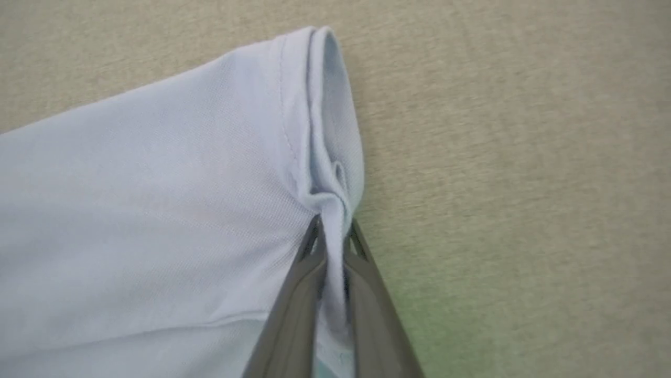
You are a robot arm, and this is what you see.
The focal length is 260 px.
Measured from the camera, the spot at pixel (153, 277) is 111 mm away.
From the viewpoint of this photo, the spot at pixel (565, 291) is 102 mm away.
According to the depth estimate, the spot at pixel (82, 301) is 111 mm from the camera.
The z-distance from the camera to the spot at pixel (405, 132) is 115 mm.
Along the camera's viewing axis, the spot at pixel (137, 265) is 112 mm out.
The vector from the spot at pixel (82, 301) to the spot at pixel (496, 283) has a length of 179 mm.
